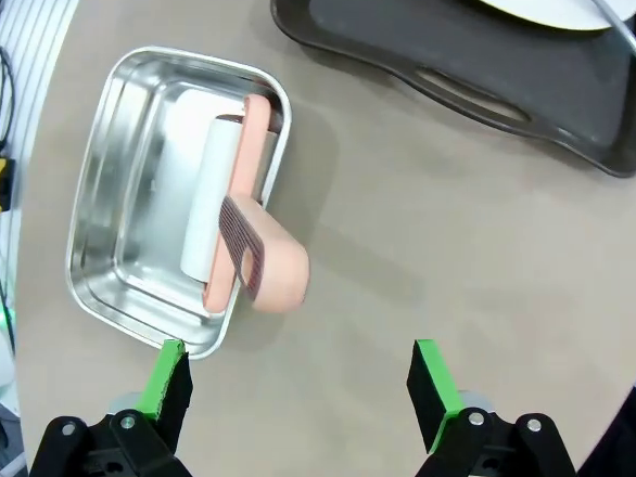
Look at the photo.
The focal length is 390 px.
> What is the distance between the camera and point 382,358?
28.1 centimetres
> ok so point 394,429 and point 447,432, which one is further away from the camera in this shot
point 394,429
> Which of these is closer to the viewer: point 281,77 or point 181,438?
point 281,77
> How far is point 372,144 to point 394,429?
22.1 centimetres
